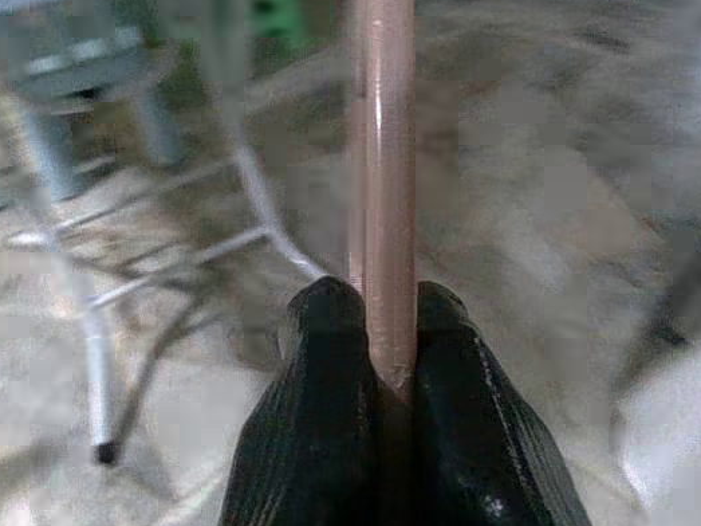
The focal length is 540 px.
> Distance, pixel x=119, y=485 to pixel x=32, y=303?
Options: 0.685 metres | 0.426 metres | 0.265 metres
0.426 metres
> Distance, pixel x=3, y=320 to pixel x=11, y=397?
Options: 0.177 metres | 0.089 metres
0.177 metres
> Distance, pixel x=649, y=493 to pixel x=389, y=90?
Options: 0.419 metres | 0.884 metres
0.884 metres
